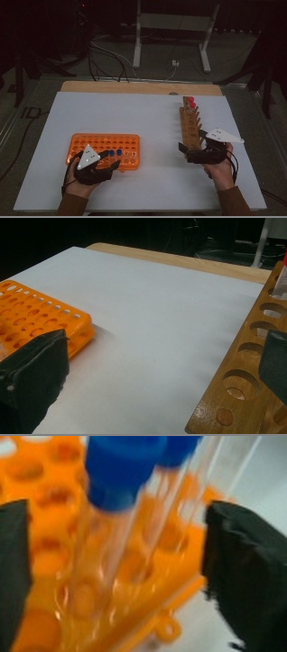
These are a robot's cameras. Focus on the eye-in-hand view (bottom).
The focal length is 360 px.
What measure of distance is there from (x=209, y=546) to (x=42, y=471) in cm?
9.7

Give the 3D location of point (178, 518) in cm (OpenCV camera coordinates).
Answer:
(1.2, -1.0, 13.8)

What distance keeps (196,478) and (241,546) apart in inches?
1.78

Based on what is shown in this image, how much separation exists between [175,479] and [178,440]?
16 mm

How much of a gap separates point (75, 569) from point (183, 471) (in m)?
0.041

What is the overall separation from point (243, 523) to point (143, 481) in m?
0.029

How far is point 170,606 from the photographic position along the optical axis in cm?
16.4

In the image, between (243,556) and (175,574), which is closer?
(243,556)

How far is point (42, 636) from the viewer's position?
0.117m

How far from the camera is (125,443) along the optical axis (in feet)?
0.245

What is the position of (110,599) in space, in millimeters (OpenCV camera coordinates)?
(-12, 19, 125)

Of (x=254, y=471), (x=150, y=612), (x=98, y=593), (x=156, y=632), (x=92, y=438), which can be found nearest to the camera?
(x=92, y=438)

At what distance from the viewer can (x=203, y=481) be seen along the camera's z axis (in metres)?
0.126

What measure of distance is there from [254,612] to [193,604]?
0.111 m

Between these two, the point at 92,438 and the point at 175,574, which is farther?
the point at 175,574

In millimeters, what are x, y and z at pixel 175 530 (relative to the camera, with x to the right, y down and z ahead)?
(12, -6, 142)

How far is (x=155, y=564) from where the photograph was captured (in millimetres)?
141

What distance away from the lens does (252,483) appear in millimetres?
268

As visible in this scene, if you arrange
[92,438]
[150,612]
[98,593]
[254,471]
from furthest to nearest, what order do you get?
[254,471], [150,612], [98,593], [92,438]

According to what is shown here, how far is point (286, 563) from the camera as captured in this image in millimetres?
76

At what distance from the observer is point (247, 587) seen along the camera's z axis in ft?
0.278

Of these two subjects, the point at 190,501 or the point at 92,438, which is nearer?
the point at 92,438

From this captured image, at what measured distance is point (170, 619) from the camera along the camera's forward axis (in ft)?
0.537
